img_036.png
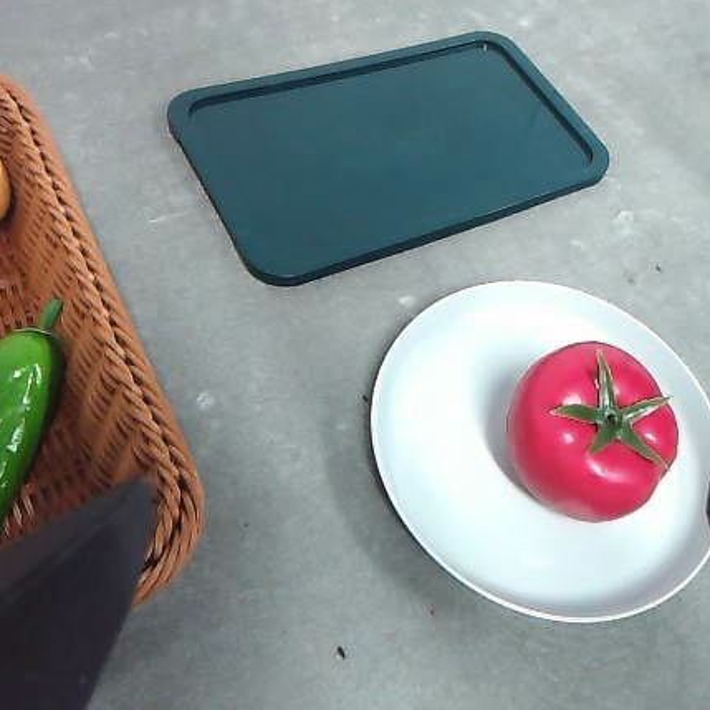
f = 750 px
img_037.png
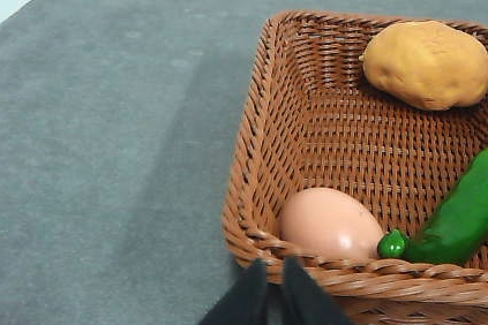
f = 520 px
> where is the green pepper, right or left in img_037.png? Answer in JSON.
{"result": "right"}
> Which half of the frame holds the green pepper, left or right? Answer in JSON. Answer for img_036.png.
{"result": "left"}
